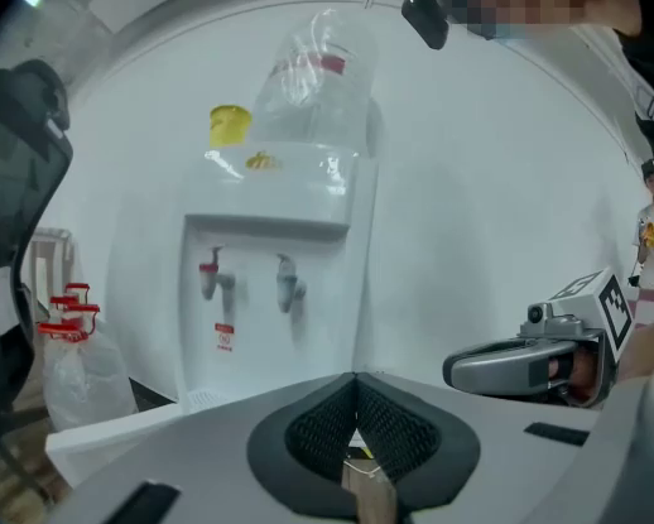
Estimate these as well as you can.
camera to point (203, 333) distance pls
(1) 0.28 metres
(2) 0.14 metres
1

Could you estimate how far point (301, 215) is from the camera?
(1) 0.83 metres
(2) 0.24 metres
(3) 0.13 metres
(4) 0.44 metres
2

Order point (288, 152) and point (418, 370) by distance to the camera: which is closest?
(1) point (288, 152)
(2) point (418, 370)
1

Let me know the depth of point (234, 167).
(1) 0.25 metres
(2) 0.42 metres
1

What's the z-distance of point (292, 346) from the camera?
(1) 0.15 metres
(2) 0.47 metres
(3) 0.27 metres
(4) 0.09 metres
3

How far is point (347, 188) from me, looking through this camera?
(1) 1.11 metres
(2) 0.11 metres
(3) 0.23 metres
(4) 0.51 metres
3

